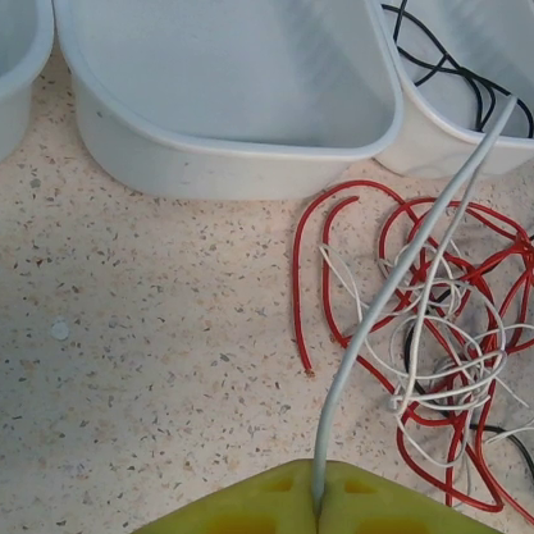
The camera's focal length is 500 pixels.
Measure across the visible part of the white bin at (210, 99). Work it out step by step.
Real span ≈ 15.4 cm
Edges: (77, 99), (401, 99)
Span in pixels = 401 − 77 = 324 px
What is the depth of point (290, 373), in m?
0.252
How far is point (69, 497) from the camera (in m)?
0.192
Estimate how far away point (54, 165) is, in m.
0.233
